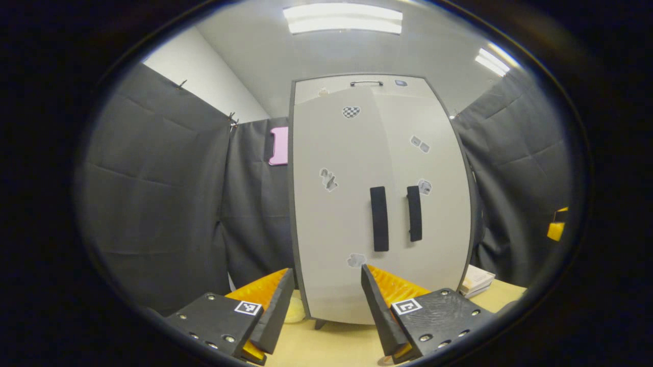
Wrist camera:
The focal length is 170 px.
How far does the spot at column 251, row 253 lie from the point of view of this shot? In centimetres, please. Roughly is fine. 99 cm
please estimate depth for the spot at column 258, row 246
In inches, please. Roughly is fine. 40 in
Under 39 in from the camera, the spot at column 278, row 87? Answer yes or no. No
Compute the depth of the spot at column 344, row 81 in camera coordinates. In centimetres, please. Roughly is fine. 53 cm
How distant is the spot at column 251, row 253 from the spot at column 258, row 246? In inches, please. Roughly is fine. 3 in
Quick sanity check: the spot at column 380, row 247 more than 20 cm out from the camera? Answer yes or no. Yes
